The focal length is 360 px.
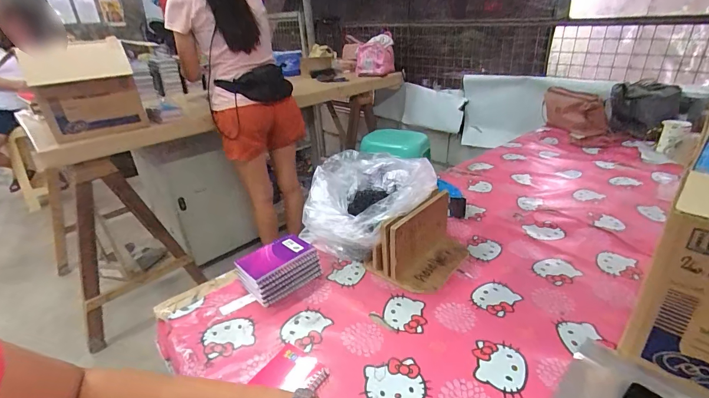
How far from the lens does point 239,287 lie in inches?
27.06

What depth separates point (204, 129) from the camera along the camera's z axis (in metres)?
1.437

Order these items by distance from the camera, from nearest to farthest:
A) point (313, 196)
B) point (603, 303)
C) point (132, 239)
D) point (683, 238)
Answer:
point (683, 238)
point (603, 303)
point (313, 196)
point (132, 239)

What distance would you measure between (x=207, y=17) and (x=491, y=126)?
135.0cm

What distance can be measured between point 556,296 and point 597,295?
7.0cm

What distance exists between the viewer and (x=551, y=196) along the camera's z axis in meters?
0.930

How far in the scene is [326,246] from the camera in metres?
0.774

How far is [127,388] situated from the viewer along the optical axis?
0.334m

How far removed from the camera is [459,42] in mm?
2001

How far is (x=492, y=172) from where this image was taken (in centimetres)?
107.8

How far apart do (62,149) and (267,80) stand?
0.748 m

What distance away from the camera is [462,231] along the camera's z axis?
818 mm

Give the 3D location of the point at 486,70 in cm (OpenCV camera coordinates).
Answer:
(74.3, -72.3, 197.4)

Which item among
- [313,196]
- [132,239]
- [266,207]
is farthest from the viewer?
[132,239]

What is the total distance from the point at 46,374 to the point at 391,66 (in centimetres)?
225.4

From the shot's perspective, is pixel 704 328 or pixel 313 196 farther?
pixel 313 196

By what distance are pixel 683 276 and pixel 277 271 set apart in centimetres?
57.7

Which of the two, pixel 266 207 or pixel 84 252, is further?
pixel 266 207

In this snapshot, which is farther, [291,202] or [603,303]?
[291,202]

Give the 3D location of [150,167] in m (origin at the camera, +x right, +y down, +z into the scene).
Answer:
(-0.988, -0.153, 1.759)

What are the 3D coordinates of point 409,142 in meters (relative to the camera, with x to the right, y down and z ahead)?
(0.281, -0.283, 1.781)

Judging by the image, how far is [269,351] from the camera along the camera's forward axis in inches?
21.95

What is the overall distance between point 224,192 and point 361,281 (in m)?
1.225
